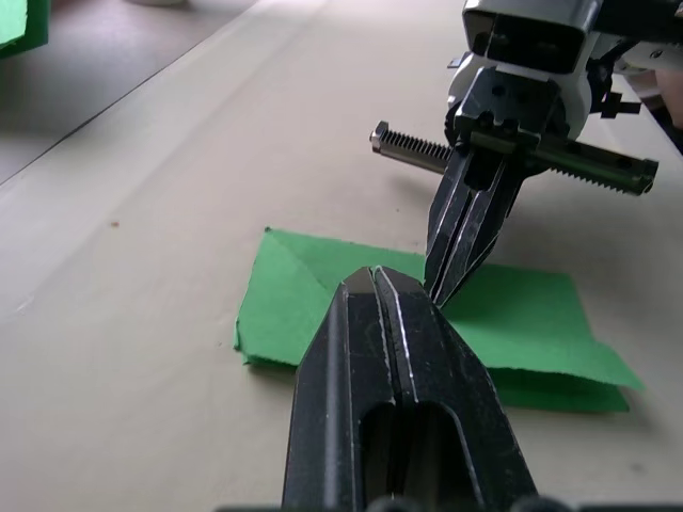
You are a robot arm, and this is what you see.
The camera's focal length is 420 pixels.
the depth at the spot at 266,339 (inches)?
approx. 6.7 in

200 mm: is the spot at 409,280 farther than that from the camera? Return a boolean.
false

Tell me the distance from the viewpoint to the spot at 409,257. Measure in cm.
approx. 21.5 cm

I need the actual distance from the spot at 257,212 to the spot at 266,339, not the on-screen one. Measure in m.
approx. 0.085 m

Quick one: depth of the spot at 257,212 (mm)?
approx. 232 mm

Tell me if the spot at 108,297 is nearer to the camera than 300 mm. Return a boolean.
true

